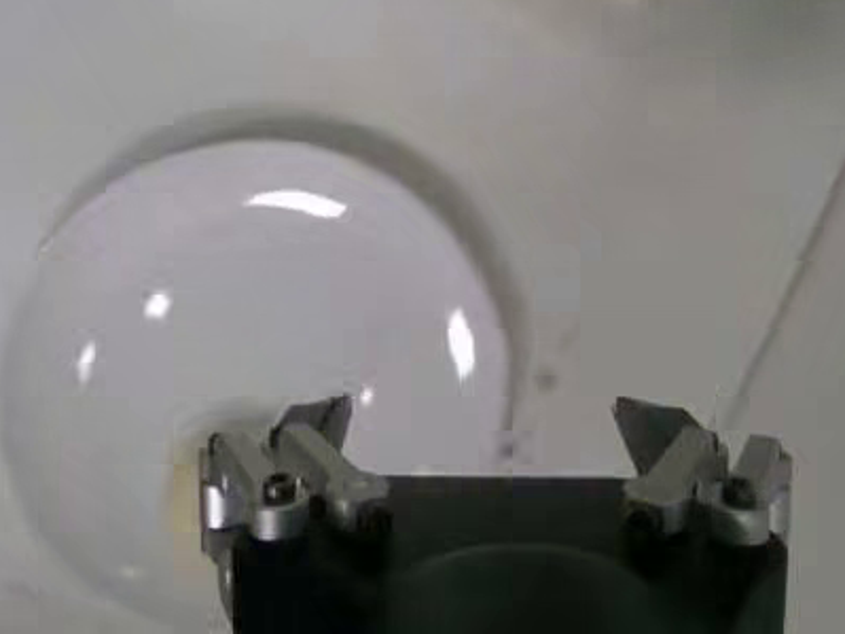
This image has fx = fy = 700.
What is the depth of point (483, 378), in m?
0.48
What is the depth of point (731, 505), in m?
0.15
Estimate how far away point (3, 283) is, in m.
0.43
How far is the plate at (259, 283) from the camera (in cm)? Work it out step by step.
Real span: about 31.0 cm
Opposite edges: (18, 489), (456, 239)
Span in pixels = sqrt((456 - 18)^2 + (489 - 239)^2) = 504 px
Distance = focal length * real span / span in pixels = 700 * 31.0 / 504 = 43.1 cm
